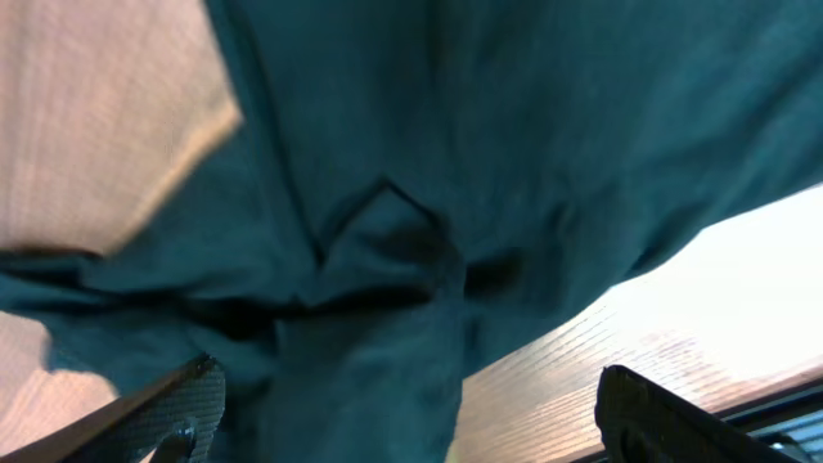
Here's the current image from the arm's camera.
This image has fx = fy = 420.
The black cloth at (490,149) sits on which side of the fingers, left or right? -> Right
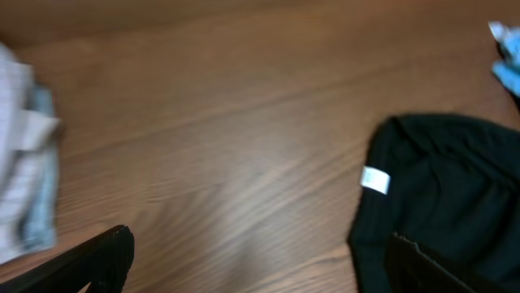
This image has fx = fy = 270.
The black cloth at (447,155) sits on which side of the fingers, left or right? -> Right
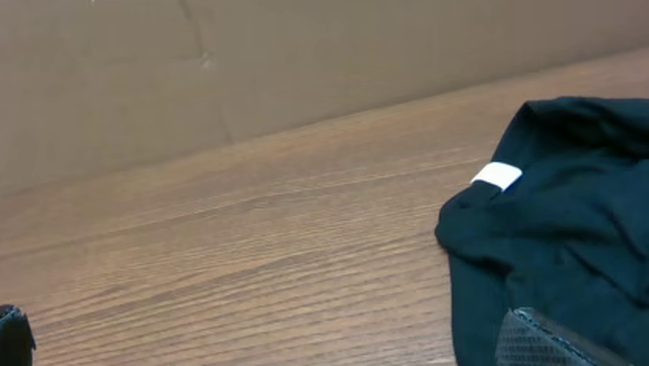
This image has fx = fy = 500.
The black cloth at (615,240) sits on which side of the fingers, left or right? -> Right
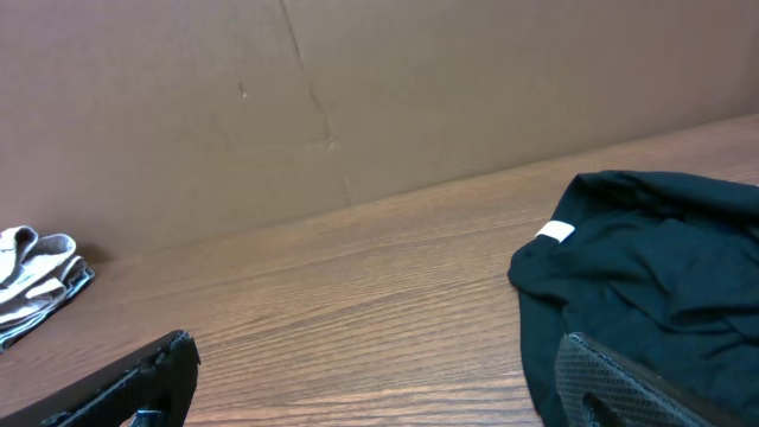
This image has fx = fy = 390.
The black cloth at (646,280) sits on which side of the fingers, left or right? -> Right
